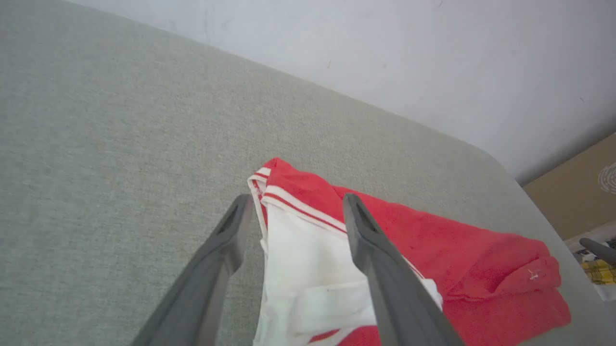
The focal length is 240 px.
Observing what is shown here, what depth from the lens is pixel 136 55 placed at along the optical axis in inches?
10.67

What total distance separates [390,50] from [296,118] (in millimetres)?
364

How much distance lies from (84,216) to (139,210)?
3.0 cm

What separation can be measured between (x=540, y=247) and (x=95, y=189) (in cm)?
53.3

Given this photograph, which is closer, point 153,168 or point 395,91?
point 153,168

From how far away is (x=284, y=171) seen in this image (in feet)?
0.685

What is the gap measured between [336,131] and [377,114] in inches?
5.76

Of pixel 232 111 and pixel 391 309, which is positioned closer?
pixel 391 309

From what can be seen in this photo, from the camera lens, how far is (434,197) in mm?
313

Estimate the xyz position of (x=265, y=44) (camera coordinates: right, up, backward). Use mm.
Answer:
(-86, 256, -502)

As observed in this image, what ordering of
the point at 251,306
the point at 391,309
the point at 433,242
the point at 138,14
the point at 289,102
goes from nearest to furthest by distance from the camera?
the point at 391,309, the point at 251,306, the point at 433,242, the point at 289,102, the point at 138,14

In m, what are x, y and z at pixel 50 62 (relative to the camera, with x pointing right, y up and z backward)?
(-0.245, 0.099, -0.215)

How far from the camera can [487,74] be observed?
0.594 m

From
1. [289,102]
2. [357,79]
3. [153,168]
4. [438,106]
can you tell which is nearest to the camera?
[153,168]

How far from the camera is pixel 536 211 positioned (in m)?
0.479

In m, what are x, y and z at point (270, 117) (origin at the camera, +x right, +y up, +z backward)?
(-0.042, 0.057, -0.282)

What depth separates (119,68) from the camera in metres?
0.243

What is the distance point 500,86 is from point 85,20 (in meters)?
0.873

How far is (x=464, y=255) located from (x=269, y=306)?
0.210 metres

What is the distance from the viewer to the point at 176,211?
169 millimetres

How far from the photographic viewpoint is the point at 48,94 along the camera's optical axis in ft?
0.623

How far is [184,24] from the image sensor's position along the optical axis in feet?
1.500

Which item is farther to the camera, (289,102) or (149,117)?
(289,102)
